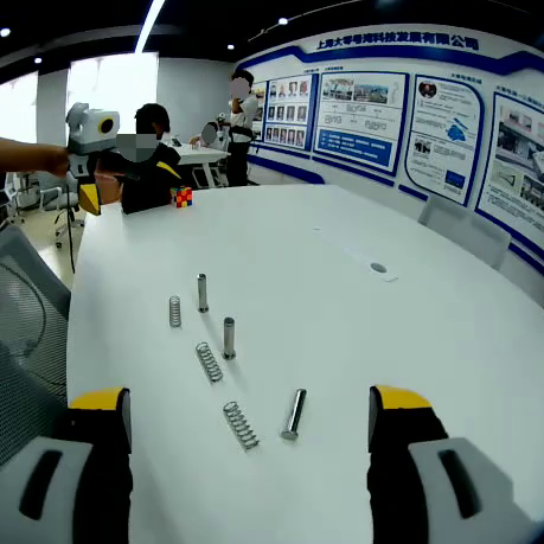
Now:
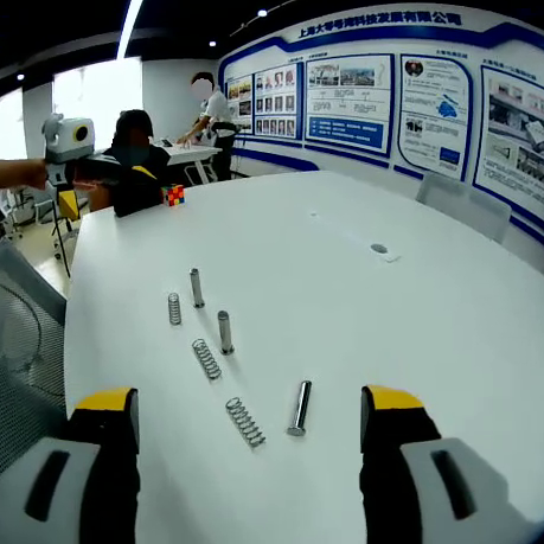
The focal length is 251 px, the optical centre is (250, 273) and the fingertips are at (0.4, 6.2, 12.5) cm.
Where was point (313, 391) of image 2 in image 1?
[308, 399]
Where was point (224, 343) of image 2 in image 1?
[227, 348]
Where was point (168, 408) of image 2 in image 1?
[167, 407]
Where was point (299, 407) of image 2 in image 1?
[293, 412]
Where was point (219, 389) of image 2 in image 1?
[219, 392]
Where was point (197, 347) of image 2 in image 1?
[200, 350]
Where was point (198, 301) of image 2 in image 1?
[202, 306]
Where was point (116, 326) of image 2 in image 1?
[120, 324]
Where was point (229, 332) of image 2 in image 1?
[232, 338]
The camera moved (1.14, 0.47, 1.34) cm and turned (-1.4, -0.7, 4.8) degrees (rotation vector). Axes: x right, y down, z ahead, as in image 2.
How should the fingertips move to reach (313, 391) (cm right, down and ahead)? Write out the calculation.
Same point in image 1: (308, 399)
Lens distortion: too large to triangulate
Depth by eye ≈ 23.1 cm
Right of the camera ≈ 6.5 cm
Down from the camera ≈ 12.1 cm
Offset = (right, down, depth) − fingertips = (6.5, 12.1, 23.1) − (0.4, 6.2, 12.5) = (6.1, 5.9, 10.6) cm
Would the fingertips close on that exact spot? no
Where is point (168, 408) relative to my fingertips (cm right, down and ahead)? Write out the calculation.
Same point in image 1: (167, 407)
Lens distortion: too large to triangulate
Depth by eye ≈ 21.3 cm
Right of the camera ≈ -8.1 cm
Down from the camera ≈ 13.4 cm
Offset = (right, down, depth) − fingertips = (-8.1, 13.4, 21.3) − (0.4, 6.2, 12.5) = (-8.5, 7.2, 8.8) cm
Would the fingertips close on that exact spot? no
